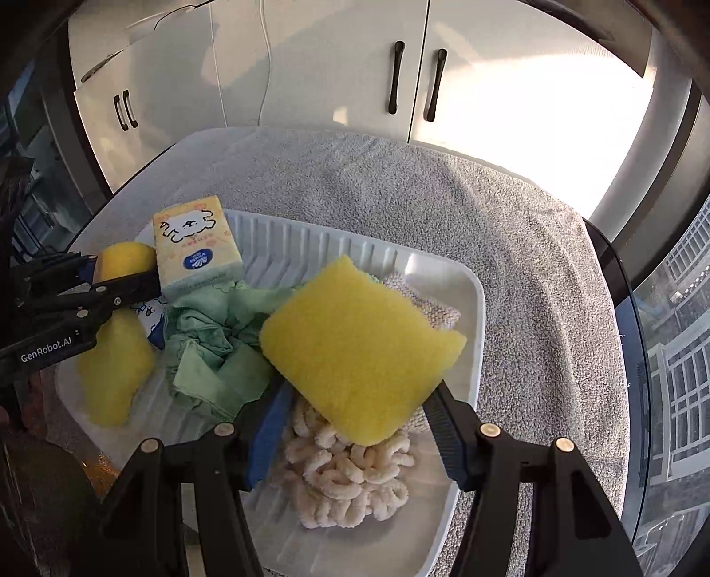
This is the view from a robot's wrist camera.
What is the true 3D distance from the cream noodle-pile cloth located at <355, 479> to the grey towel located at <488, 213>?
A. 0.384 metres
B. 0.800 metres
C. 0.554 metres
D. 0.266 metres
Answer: D
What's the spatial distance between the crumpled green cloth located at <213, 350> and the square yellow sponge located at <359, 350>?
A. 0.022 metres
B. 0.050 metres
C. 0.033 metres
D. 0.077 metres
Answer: D
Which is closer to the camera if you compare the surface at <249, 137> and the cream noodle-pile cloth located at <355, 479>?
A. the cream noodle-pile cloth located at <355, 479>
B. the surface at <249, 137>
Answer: A
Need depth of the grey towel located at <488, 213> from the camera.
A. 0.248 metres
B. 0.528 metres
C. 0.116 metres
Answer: A
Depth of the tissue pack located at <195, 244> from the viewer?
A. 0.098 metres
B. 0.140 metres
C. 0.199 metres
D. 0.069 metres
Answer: B
